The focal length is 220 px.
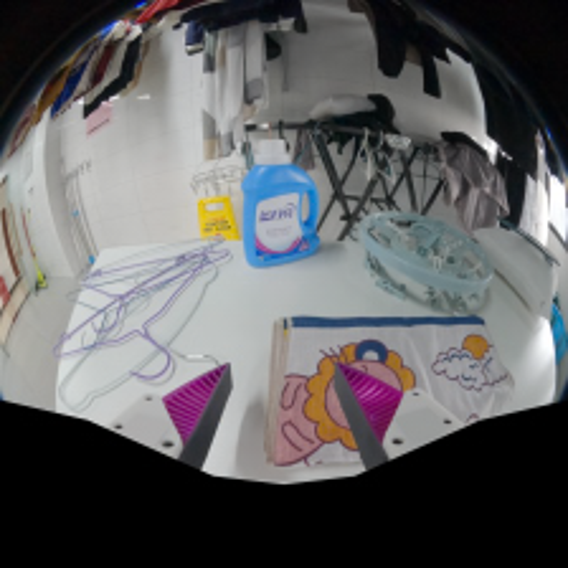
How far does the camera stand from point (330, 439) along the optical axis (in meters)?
0.160

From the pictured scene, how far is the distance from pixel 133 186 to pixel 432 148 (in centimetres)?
203.7

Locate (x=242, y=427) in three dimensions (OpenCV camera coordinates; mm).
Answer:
(-42, 142, 183)

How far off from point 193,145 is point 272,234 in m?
1.334

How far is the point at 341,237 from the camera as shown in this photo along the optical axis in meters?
1.126

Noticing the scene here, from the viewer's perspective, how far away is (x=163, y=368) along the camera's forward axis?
0.231m

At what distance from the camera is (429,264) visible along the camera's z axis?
0.328 metres

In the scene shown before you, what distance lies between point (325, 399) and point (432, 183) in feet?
5.726

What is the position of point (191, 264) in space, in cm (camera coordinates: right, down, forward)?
(-19.0, -3.7, 42.7)

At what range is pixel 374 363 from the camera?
231 millimetres

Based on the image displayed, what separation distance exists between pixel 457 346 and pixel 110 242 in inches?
96.95

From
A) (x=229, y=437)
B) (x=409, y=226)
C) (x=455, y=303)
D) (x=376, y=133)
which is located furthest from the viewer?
(x=376, y=133)

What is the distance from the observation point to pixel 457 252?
368mm

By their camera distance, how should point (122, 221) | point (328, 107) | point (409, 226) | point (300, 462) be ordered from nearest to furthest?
point (300, 462)
point (409, 226)
point (328, 107)
point (122, 221)

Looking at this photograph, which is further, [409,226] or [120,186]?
[120,186]

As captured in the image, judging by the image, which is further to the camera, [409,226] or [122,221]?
[122,221]

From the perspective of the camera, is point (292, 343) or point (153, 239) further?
point (153, 239)

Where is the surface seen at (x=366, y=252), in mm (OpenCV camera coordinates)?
(171, -64, 438)

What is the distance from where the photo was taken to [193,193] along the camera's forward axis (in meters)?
1.436

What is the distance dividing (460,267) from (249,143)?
88.8 cm

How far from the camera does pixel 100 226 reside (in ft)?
5.004

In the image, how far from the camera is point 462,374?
0.194 metres

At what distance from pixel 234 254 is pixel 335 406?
359mm
